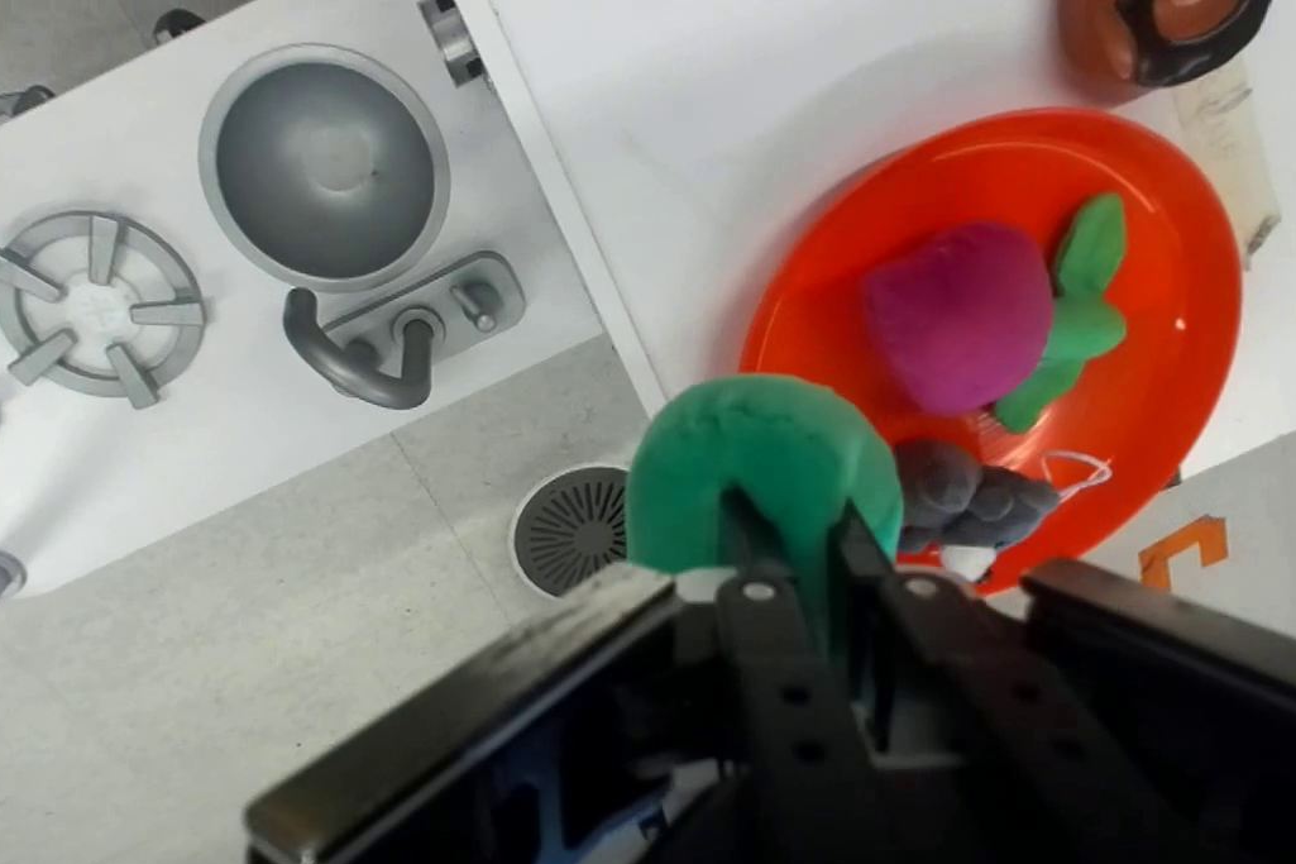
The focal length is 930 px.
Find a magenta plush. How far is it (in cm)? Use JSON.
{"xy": [955, 299], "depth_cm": 28.0}
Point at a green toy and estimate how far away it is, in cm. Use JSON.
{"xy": [1090, 327], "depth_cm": 31.5}
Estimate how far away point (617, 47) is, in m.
0.272
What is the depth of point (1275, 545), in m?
1.637
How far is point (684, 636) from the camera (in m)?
0.125
